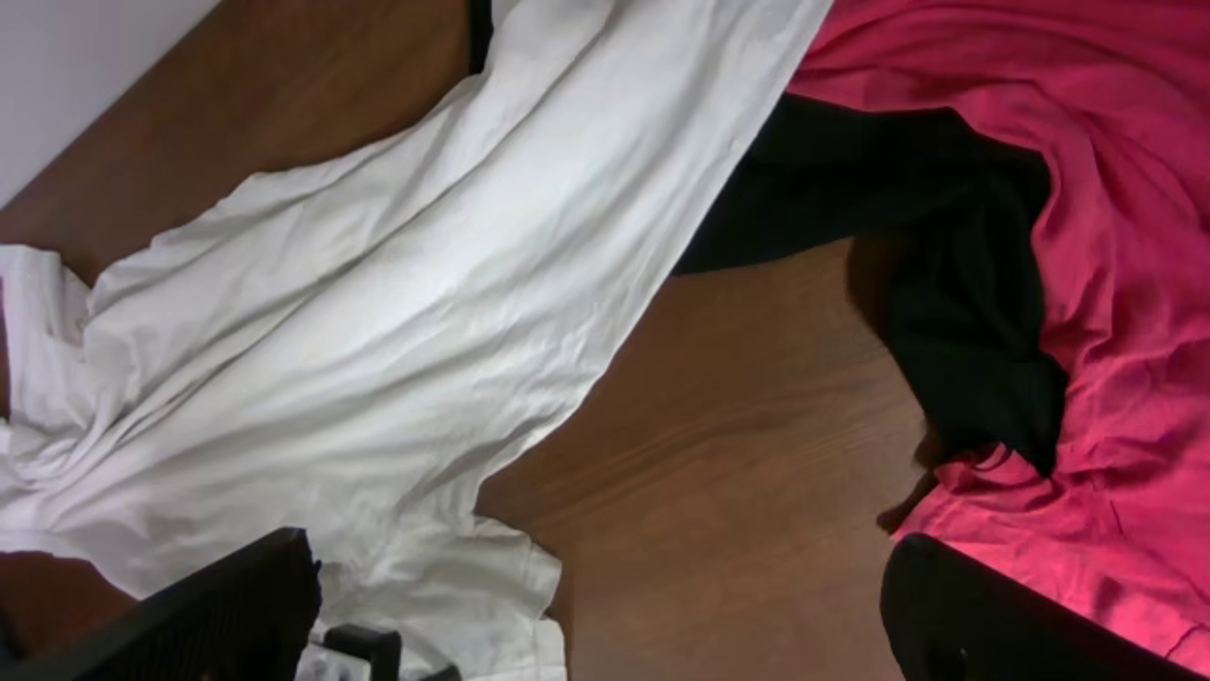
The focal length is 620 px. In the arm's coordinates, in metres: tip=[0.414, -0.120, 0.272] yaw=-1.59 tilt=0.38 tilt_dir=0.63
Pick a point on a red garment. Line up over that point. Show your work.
Red garment: at (1072, 76)
Spot straight below the gripper: (714, 340)
Offset right in the image ≈ 0.158 m
Offset up in the image ≈ 0.132 m
Image right, in the arm's axes = (cos(yaw), sin(yaw)) = (cos(-1.59), sin(-1.59)) = (-0.019, -1.000)
Image up, in the arm's axes = (-sin(yaw), cos(yaw)) = (1.000, -0.019)
Move = offset right × image right + offset up × image up = 0.158 × (-0.019, -1.000) + 0.132 × (1.000, -0.019) = (0.129, -0.161) m
Goal = tip + move = (0.414, -0.120) + (0.129, -0.161) = (0.543, -0.281) m
Length of the move = √(0.129² + (-0.161)²) = 0.206 m
Already lined up (within 0.02 m)? 0.206 ≥ 0.02, so no
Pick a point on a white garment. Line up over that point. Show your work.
White garment: at (316, 360)
Spot straight below the gripper: (714, 340)
Offset right in the image ≈ -0.273 m
Offset up in the image ≈ -0.024 m
Image right, in the arm's axes = (cos(yaw), sin(yaw)) = (cos(-1.59), sin(-1.59)) = (-0.019, -1.000)
Image up, in the arm's axes = (-sin(yaw), cos(yaw)) = (1.000, -0.019)
Move = offset right × image right + offset up × image up = -0.273 × (-0.019, -1.000) + (-0.024) × (1.000, -0.019) = (-0.019, 0.273) m
Goal = tip + move = (0.414, -0.120) + (-0.019, 0.273) = (0.395, 0.153) m
Length of the move = √((-0.019)² + 0.273²) = 0.274 m
Already lined up (within 0.02 m)? 0.274 ≥ 0.02, so no
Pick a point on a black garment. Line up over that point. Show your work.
Black garment: at (846, 173)
Spot straight below the gripper: (714, 340)
Offset right in the image ≈ 0.066 m
Offset up in the image ≈ 0.093 m
Image right, in the arm's axes = (cos(yaw), sin(yaw)) = (cos(-1.59), sin(-1.59)) = (-0.019, -1.000)
Image up, in the arm's axes = (-sin(yaw), cos(yaw)) = (1.000, -0.019)
Move = offset right × image right + offset up × image up = 0.066 × (-0.019, -1.000) + 0.093 × (1.000, -0.019) = (0.092, -0.068) m
Goal = tip + move = (0.414, -0.120) + (0.092, -0.068) = (0.506, -0.188) m
Length of the move = √(0.092² + (-0.068)²) = 0.114 m
Already lined up (within 0.02 m)? 0.114 ≥ 0.02, so no
